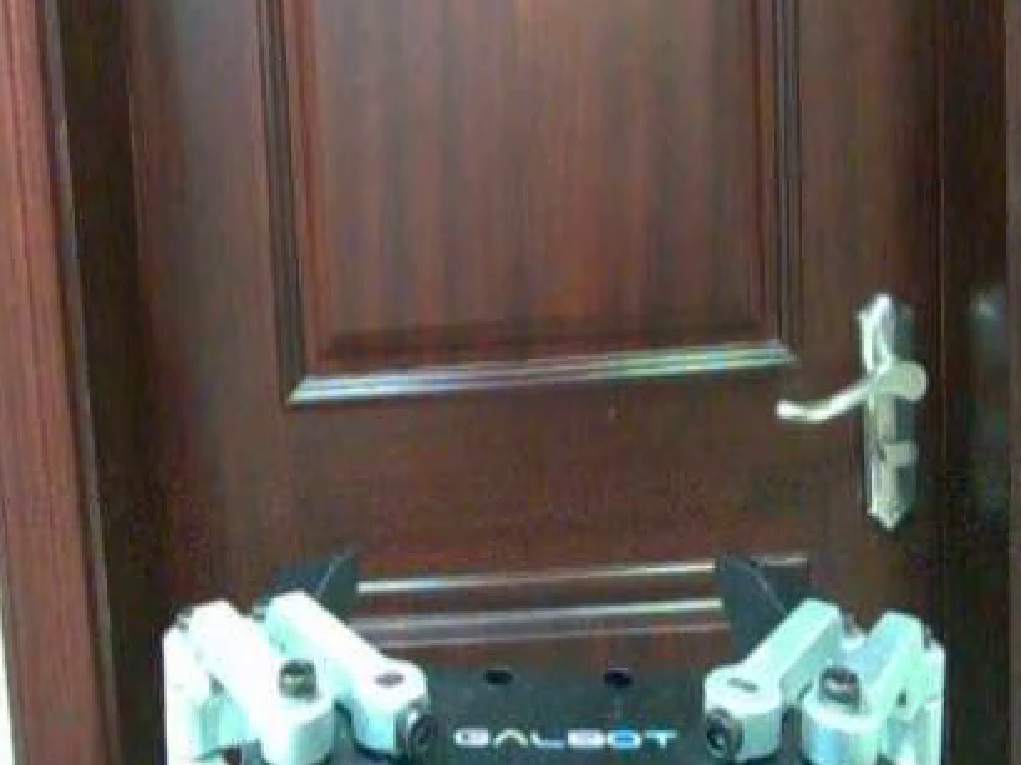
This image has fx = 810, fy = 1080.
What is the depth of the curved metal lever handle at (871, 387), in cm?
61.8
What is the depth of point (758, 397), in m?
0.679
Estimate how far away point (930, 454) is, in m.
0.665
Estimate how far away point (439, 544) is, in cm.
69.7
